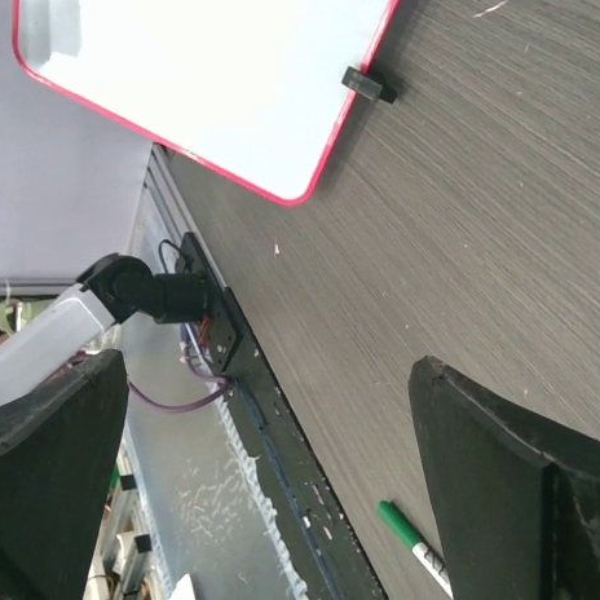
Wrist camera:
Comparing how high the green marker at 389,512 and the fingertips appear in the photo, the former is lower.
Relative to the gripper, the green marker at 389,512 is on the right.
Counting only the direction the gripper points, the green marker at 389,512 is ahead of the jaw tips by 6.3 centimeters.
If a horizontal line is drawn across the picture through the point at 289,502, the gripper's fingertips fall above it.
